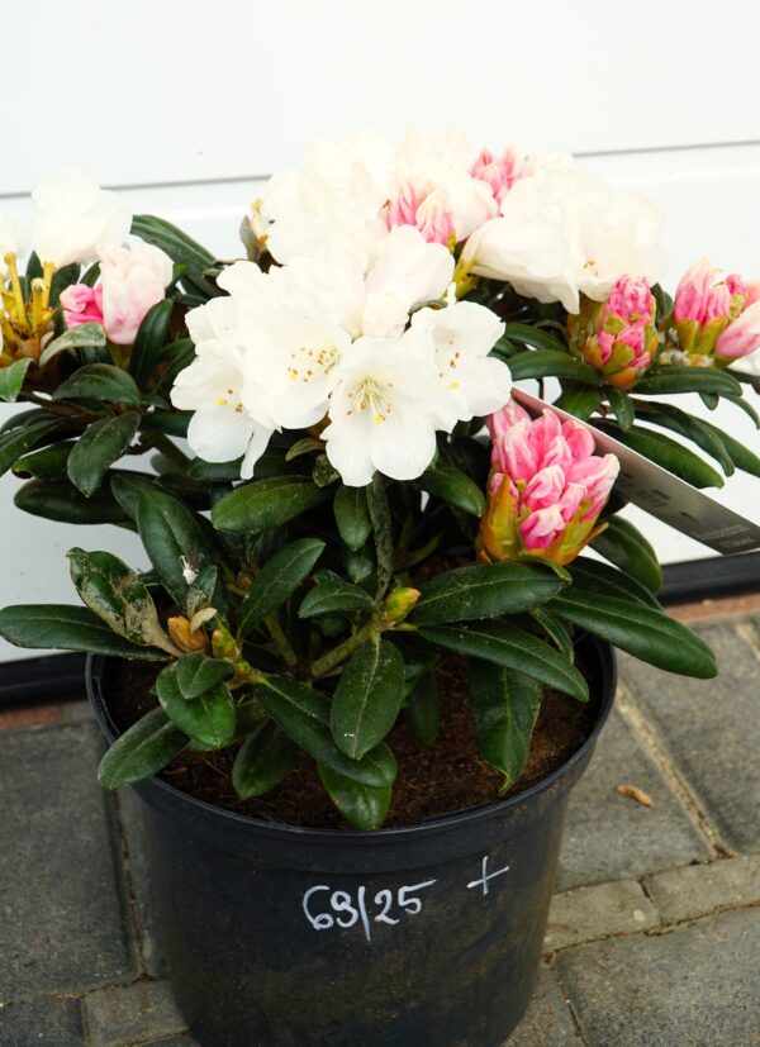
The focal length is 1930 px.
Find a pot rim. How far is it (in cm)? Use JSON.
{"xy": [374, 833], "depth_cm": 81.0}
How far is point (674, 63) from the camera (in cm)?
110.2
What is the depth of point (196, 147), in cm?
104.9
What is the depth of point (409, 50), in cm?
105.0
